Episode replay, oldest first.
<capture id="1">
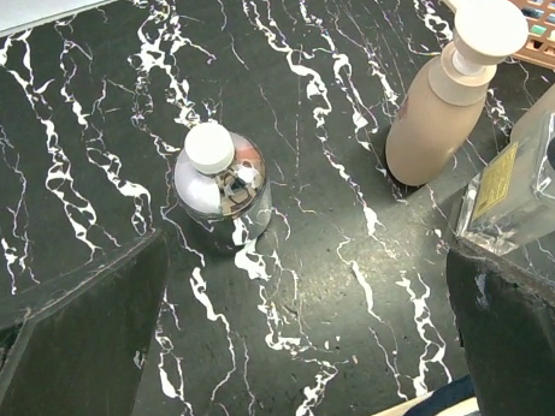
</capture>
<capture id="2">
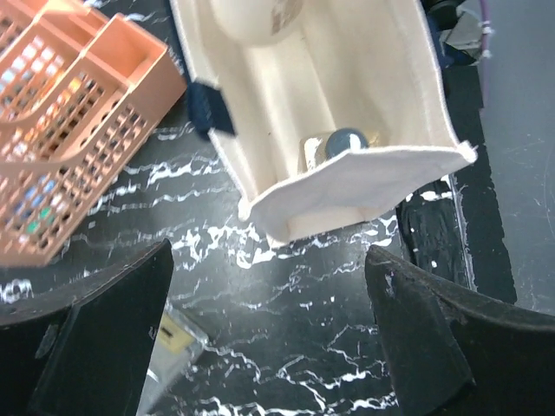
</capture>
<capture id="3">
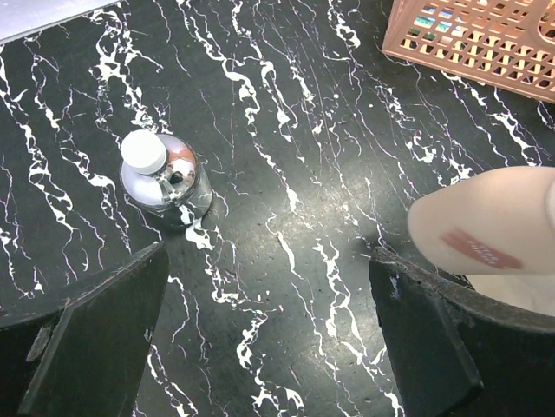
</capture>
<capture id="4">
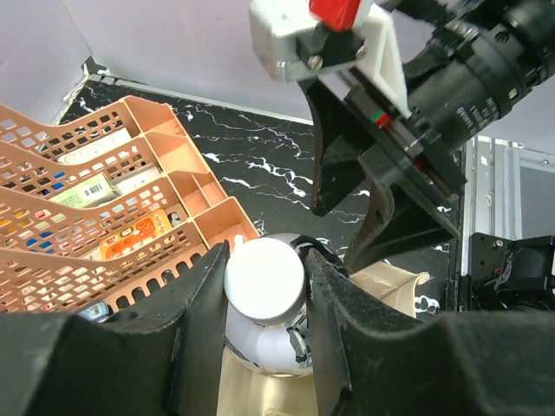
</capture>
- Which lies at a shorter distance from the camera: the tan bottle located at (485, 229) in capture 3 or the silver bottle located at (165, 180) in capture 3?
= tan bottle
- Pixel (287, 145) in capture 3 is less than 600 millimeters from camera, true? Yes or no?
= yes
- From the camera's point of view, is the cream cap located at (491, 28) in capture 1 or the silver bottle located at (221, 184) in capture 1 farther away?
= silver bottle
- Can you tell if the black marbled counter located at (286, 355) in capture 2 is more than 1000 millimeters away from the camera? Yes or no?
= no
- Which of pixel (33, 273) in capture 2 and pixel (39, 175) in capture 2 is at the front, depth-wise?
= pixel (39, 175) in capture 2
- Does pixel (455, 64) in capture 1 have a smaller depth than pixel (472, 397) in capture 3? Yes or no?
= no
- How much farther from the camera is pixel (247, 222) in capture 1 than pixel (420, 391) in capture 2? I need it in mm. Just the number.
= 307
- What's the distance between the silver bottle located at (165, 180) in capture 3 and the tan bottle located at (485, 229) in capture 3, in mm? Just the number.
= 248
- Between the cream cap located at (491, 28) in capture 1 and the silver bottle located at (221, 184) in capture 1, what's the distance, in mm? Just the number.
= 212
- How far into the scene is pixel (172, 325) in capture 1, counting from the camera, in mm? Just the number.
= 444
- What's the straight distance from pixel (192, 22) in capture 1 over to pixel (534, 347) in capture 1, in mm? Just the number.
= 534
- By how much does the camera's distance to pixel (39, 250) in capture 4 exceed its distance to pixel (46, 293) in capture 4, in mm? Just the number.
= 58
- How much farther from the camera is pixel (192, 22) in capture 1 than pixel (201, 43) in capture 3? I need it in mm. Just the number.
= 76
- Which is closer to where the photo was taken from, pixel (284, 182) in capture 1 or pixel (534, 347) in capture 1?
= pixel (534, 347) in capture 1
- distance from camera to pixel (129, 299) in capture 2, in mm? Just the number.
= 105
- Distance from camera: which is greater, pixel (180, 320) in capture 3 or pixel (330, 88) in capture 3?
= pixel (330, 88) in capture 3
